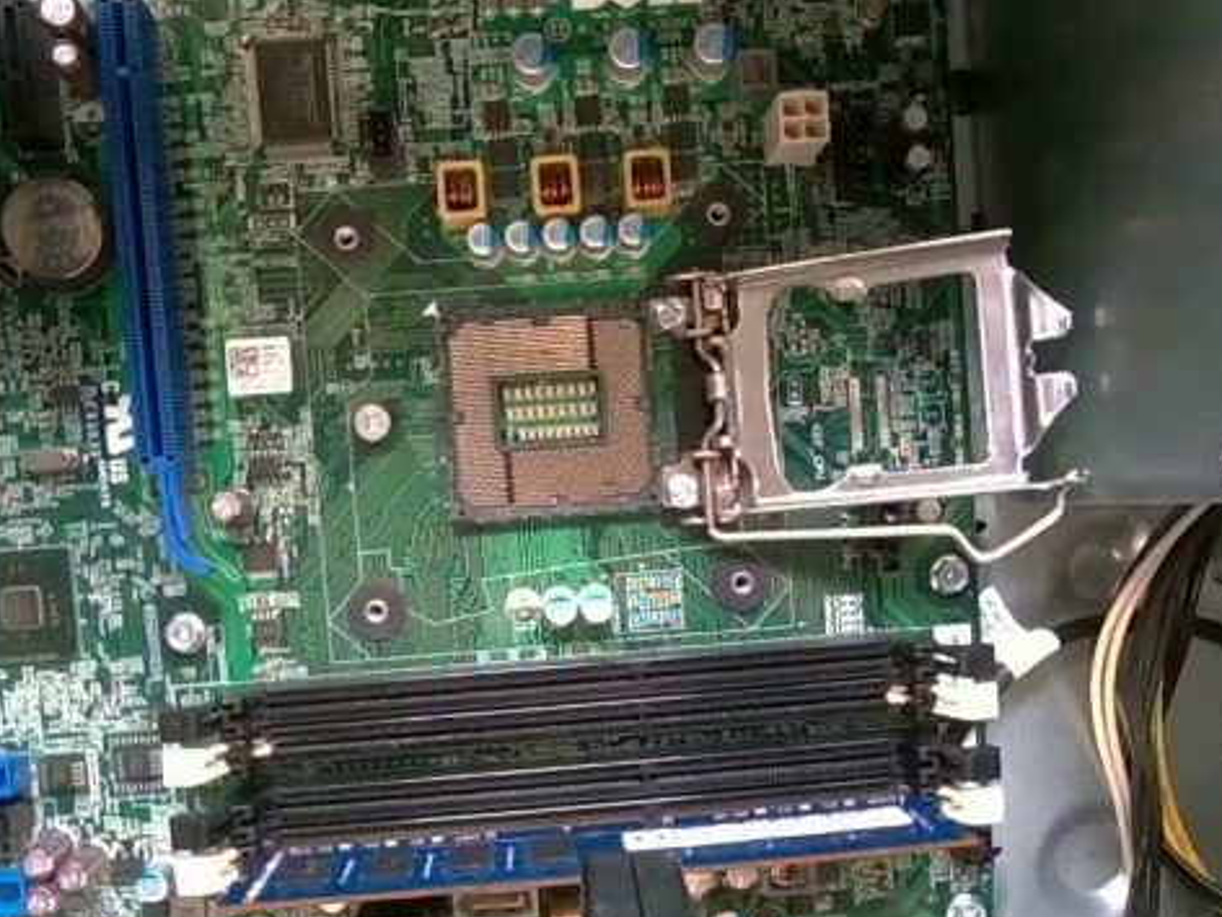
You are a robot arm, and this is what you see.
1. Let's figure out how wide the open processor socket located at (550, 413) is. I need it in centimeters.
3.9 centimeters
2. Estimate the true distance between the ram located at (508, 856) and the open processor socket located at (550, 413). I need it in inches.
3.4 inches
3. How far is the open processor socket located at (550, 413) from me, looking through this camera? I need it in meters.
0.207 meters
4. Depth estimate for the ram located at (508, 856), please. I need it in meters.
0.192 meters
